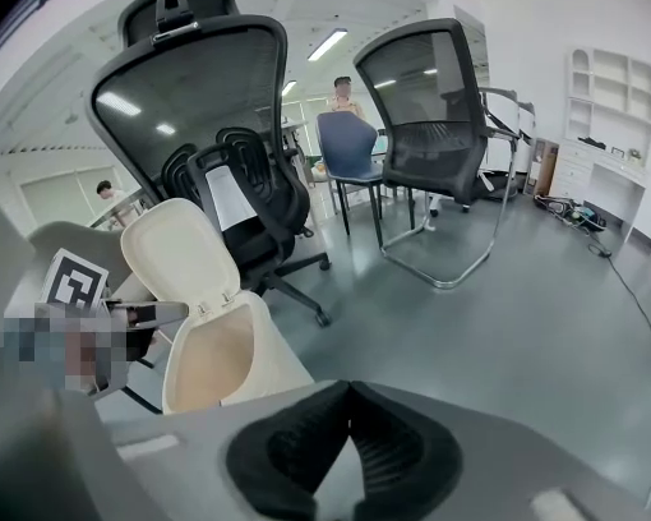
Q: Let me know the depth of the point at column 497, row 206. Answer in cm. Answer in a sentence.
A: The point at column 497, row 206 is at a depth of 136.8 centimetres.
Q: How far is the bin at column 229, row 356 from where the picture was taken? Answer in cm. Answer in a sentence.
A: From where the picture was taken, the bin at column 229, row 356 is about 42.4 centimetres away.
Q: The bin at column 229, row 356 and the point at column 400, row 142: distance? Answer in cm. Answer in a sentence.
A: The actual distance between the bin at column 229, row 356 and the point at column 400, row 142 is close to 102.7 centimetres.
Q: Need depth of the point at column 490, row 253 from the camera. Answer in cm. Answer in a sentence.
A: The camera sees the point at column 490, row 253 at a depth of 88.8 centimetres.
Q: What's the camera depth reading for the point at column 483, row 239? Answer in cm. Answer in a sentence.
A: Seen from the camera, the point at column 483, row 239 lies at a depth of 101.0 centimetres.
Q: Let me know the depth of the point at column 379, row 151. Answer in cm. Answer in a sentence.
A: Measured from the camera, the point at column 379, row 151 is 183.0 centimetres away.
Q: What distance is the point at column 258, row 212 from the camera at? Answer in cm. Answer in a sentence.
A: Looking through the camera, the point at column 258, row 212 is about 54.3 centimetres away.
